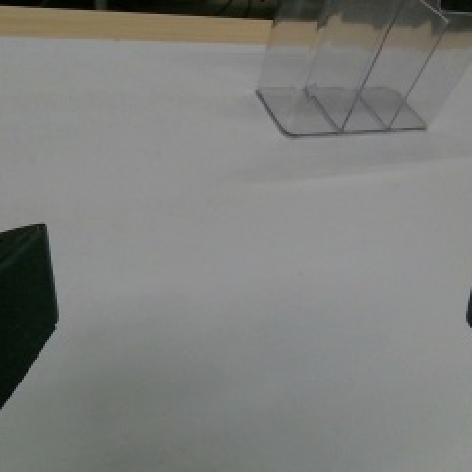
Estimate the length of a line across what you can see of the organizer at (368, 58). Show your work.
Real size ≈ 13.7 cm
Edges: (262, 67), (465, 67)
Size in pixels = 465 − 262 = 203 px
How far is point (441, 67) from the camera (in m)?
0.28
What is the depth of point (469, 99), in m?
0.37
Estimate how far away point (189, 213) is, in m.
0.22
